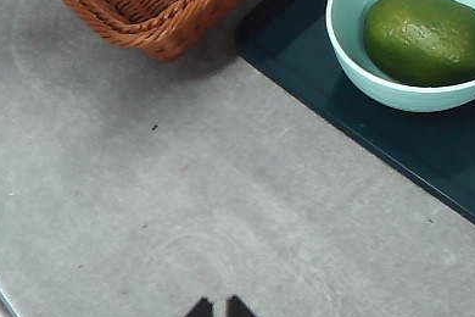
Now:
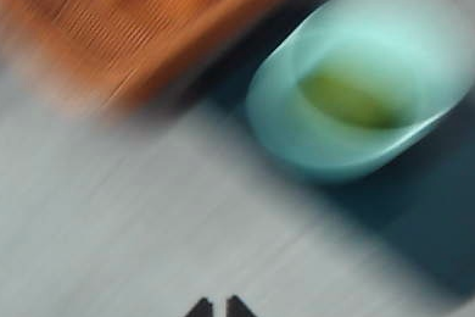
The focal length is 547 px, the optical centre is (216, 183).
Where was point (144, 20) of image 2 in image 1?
out of view
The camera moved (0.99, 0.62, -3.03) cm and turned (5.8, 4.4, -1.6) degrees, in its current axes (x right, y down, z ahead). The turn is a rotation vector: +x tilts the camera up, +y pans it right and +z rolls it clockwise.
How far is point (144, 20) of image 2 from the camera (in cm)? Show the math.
Same point in image 1: out of view, so can't triangulate
Estimated depth: about 50.1 cm
